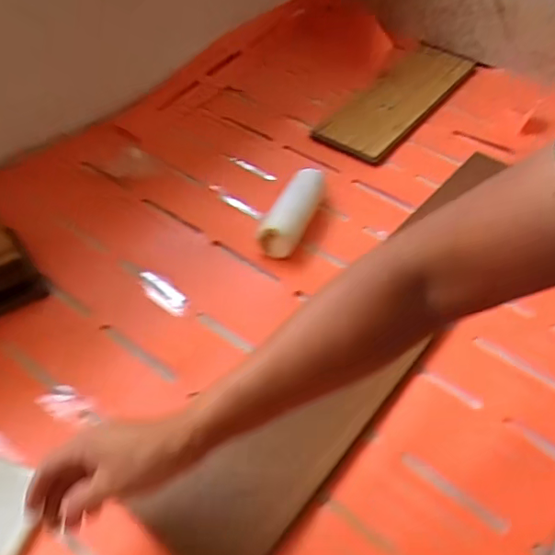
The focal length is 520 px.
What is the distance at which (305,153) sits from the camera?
3.256ft

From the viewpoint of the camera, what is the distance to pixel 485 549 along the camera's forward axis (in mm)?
551

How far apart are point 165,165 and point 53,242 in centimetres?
25.5

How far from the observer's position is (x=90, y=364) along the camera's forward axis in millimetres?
678

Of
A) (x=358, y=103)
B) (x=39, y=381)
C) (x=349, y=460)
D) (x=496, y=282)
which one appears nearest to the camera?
(x=496, y=282)

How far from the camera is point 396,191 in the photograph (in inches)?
36.85

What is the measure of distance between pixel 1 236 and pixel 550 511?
0.771 metres

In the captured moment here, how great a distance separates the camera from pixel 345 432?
0.595 m

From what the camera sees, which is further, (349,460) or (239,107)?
(239,107)

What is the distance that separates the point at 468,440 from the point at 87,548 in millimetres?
439

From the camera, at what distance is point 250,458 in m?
0.570

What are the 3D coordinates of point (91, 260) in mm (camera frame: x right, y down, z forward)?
(-275, -25, 763)

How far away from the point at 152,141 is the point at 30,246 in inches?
13.26

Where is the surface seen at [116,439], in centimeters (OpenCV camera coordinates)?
(-13.5, 13.6, 43.3)

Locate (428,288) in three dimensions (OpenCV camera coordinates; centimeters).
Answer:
(11.4, 0.8, 39.1)

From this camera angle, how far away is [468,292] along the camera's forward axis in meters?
0.382

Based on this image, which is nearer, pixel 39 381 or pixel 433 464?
pixel 433 464

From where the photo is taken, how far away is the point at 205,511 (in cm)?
54.6

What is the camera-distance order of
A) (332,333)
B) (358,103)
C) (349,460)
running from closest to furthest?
(332,333) → (349,460) → (358,103)

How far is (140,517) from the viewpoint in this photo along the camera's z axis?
21.04 inches

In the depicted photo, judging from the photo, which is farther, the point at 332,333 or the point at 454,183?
the point at 454,183

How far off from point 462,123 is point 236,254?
1.863ft

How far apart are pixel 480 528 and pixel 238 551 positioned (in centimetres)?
26.4
